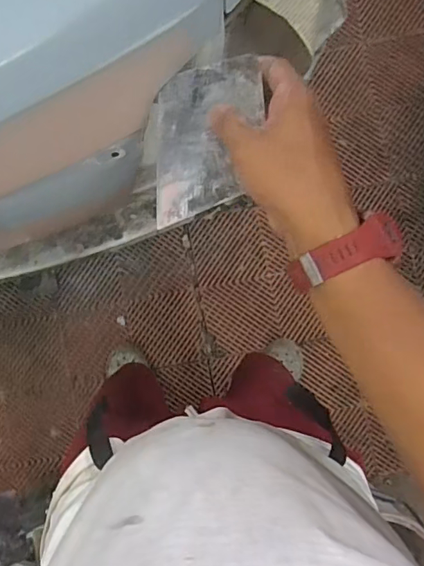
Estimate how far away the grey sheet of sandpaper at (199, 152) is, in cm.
39.8
